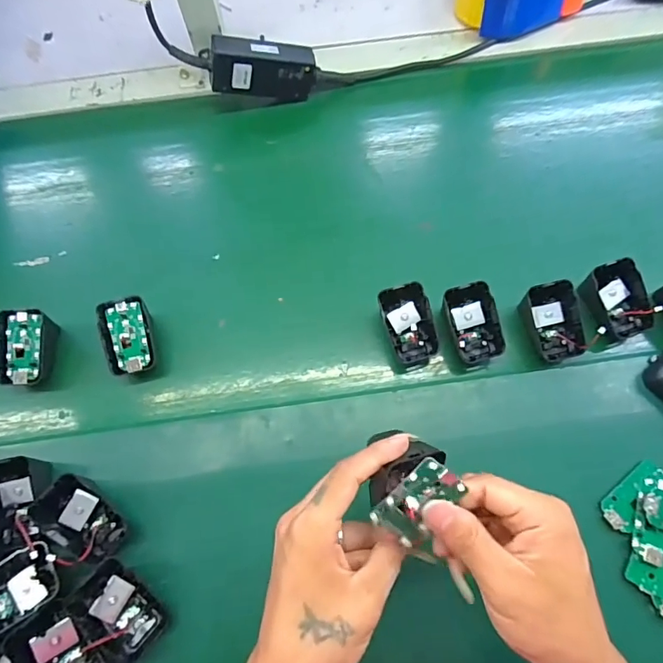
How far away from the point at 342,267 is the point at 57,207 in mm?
336

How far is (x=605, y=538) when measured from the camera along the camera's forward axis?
1.195 ft

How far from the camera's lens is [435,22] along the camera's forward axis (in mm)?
593

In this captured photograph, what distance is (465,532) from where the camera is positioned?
25.8cm

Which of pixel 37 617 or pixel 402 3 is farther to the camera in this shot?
pixel 402 3

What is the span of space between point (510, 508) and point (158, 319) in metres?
0.379

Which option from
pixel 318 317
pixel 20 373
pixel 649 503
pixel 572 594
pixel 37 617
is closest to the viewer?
pixel 572 594

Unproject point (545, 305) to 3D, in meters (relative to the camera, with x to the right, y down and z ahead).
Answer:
(0.199, -0.024, 0.420)

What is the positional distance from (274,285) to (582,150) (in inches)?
15.57

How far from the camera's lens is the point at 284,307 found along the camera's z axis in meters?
0.553

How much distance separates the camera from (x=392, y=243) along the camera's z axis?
1.945 feet

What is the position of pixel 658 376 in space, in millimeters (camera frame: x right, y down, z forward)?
(286, 40, 394)

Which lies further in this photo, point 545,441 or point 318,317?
point 318,317

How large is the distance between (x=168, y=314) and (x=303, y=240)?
18.6 cm

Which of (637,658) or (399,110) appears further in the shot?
(399,110)

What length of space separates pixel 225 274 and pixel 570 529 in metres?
0.417

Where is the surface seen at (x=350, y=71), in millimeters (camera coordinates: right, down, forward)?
(23, -318, 552)

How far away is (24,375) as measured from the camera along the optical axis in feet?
1.349

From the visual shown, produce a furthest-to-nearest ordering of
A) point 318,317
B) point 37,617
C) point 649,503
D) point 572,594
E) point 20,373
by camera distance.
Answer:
1. point 318,317
2. point 20,373
3. point 649,503
4. point 37,617
5. point 572,594

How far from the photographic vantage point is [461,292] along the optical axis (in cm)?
40.9

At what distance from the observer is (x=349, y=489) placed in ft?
0.845

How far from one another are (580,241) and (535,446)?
327mm

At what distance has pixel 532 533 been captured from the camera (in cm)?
24.8
